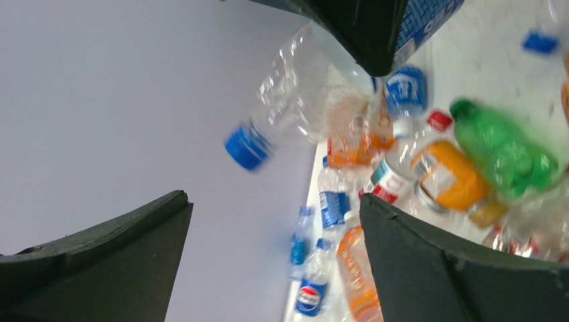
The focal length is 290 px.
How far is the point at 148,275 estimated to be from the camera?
103 millimetres

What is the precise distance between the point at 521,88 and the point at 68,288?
0.46m

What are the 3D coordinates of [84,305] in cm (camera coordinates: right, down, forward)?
(-4.9, 3.5, 7.1)

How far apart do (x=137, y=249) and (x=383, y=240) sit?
3.52 inches

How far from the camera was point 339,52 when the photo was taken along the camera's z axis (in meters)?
0.18

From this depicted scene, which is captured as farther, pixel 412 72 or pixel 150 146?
pixel 150 146

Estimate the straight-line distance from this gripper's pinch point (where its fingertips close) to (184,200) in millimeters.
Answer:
44

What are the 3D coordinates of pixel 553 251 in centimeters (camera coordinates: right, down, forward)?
(25.2, 8.1, 26.8)

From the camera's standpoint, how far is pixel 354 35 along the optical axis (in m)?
0.15

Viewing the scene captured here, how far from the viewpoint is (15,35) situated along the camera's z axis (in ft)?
1.83

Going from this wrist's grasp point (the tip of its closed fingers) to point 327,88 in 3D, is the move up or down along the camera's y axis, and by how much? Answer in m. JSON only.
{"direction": "up", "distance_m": 0.067}

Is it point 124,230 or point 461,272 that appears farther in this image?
point 124,230

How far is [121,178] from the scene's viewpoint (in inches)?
25.64

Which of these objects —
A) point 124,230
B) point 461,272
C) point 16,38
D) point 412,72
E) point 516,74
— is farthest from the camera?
point 16,38

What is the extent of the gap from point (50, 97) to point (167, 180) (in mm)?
286

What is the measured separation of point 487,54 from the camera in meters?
0.40

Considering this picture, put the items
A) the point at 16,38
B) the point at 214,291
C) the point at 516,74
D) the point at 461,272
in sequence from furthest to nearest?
the point at 214,291, the point at 16,38, the point at 516,74, the point at 461,272

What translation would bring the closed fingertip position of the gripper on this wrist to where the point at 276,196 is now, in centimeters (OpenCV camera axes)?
(-1.2, 6.9, 64.7)

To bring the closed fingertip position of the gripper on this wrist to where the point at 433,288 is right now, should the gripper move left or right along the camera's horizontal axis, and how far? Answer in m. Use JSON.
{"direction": "right", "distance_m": 0.045}

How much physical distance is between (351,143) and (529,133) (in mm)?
293

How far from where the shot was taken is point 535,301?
49 mm

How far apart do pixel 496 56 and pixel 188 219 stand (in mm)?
444

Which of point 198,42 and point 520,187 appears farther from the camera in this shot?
point 198,42

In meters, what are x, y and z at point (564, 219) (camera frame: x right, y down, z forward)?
(0.262, 0.051, 0.267)

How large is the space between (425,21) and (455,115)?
0.28m

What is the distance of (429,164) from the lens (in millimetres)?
371

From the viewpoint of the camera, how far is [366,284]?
46.0 cm
